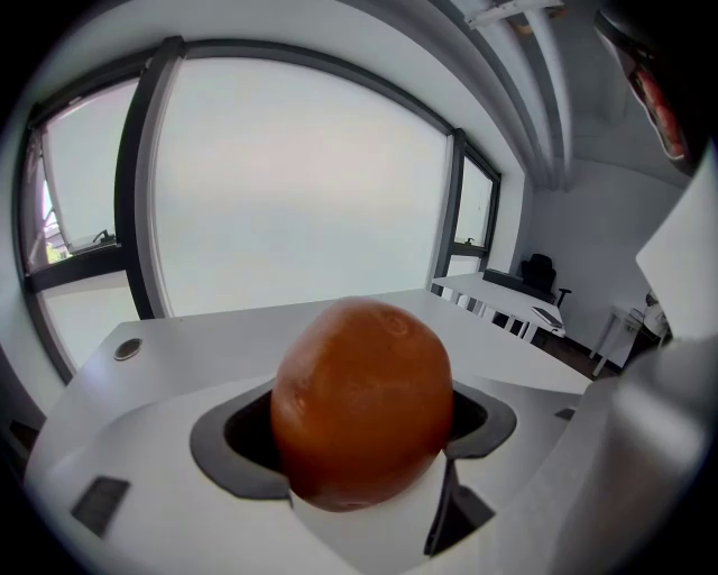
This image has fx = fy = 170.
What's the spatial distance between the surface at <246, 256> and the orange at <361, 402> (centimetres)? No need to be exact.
about 73 centimetres
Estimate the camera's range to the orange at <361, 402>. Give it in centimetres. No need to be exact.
about 6 centimetres
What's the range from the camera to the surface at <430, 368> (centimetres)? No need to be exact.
about 7 centimetres
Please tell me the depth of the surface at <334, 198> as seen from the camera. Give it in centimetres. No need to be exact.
about 71 centimetres
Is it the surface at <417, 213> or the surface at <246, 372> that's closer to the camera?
the surface at <246, 372>
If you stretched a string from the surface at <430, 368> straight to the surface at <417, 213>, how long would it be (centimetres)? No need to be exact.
about 111 centimetres
